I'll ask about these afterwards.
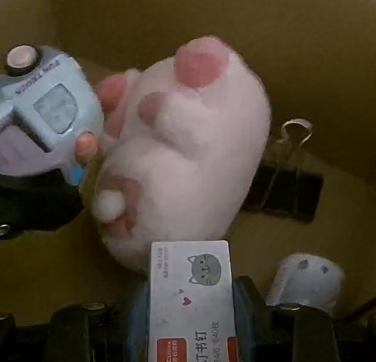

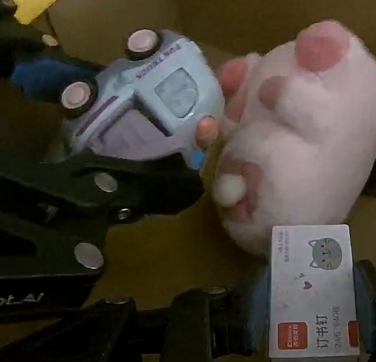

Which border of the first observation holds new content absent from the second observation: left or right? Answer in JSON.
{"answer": "right"}
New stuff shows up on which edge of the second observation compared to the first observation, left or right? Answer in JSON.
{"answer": "left"}
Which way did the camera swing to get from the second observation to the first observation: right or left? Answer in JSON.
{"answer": "right"}
